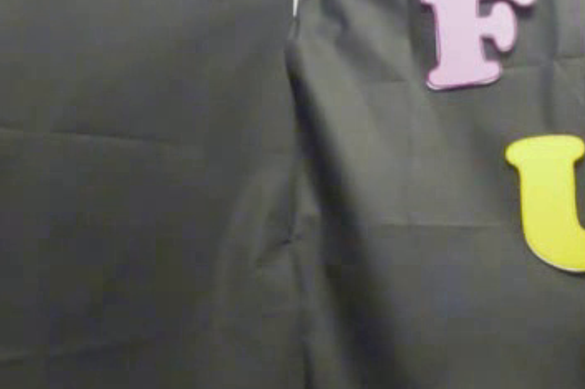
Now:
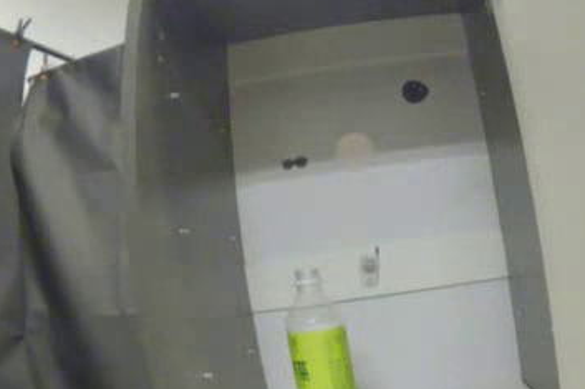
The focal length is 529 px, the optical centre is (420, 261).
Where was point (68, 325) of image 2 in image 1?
[344, 234]
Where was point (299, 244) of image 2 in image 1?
out of view
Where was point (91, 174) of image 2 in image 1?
[381, 85]
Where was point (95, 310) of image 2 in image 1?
[378, 220]
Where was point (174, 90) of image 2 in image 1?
out of view
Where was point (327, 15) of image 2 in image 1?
out of view
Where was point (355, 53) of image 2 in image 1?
out of view
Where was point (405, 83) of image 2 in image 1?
out of view
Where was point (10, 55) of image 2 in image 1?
out of view
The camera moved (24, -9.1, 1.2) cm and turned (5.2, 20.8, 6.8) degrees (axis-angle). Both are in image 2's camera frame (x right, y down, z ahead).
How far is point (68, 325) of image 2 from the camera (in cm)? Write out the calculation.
In image 1: (344, 234)
Lens distortion: too large to triangulate
Depth ≈ 103.9 cm
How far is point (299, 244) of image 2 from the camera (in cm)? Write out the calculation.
In image 1: out of view, so can't triangulate
Depth ≈ 75.9 cm
